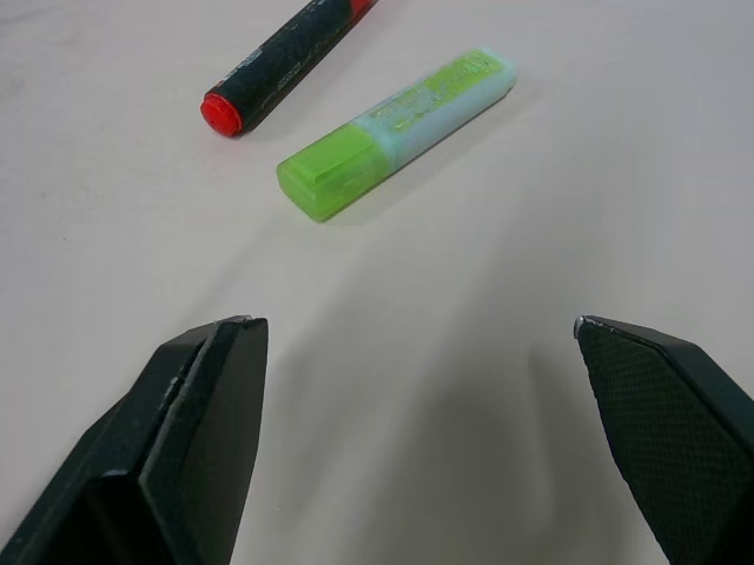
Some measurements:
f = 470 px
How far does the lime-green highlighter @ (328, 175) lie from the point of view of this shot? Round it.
15 cm.

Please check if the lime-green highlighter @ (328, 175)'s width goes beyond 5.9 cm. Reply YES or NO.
NO.

